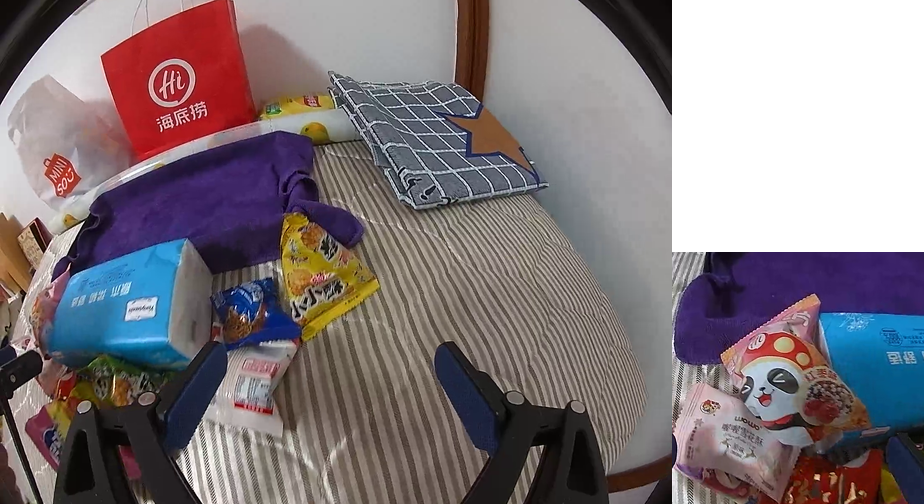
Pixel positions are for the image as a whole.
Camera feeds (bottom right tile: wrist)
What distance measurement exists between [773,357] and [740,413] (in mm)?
37

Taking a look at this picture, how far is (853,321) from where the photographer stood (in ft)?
0.536

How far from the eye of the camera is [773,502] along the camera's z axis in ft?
0.478

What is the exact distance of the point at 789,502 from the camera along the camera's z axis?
0.139m

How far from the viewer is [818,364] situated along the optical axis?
126 millimetres

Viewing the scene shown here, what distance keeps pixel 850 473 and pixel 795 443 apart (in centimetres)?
3.8

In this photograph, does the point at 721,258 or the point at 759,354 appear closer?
the point at 759,354

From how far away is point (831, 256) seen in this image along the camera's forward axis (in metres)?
0.289

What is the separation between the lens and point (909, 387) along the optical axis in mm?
144

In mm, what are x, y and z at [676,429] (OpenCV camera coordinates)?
(-67, 30, 127)

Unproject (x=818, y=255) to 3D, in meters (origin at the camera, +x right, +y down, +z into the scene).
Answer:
(0.028, -0.151, 0.286)

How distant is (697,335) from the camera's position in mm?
180

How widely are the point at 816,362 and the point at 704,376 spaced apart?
0.110 meters

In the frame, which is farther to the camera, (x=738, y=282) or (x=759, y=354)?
(x=738, y=282)

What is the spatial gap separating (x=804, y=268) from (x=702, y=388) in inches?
7.56

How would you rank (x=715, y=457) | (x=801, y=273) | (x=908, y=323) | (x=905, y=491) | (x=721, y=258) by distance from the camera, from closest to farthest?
(x=905, y=491), (x=715, y=457), (x=908, y=323), (x=721, y=258), (x=801, y=273)

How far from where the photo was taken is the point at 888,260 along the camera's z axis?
0.301 metres
